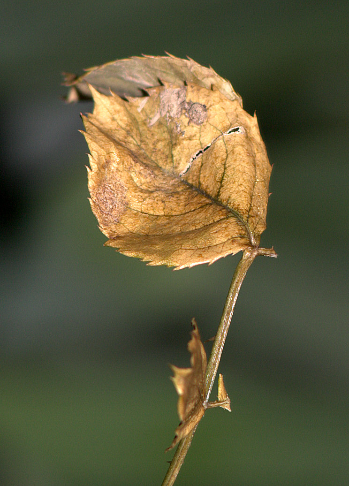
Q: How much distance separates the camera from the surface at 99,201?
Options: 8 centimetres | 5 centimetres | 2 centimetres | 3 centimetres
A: 8 centimetres
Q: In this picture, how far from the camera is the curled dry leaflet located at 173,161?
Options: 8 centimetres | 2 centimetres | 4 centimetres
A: 8 centimetres
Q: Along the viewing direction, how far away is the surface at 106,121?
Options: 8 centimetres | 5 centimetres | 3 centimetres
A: 8 centimetres
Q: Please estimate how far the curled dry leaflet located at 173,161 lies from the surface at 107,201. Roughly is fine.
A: 1 centimetre
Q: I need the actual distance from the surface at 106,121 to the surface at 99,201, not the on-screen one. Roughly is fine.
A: 1 centimetre
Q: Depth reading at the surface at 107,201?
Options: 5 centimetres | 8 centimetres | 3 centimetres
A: 8 centimetres
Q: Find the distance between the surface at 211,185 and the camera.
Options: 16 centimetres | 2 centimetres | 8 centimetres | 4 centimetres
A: 8 centimetres
